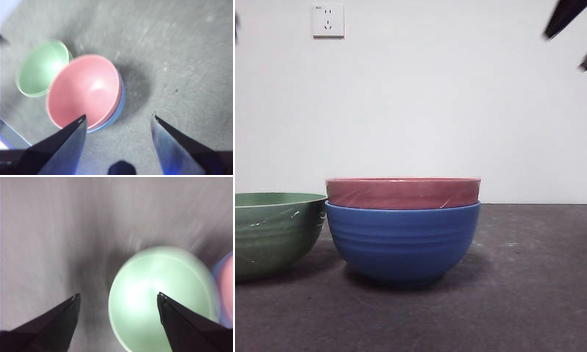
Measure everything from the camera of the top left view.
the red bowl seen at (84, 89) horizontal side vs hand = Left
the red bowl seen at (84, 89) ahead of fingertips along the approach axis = 0.242 meters
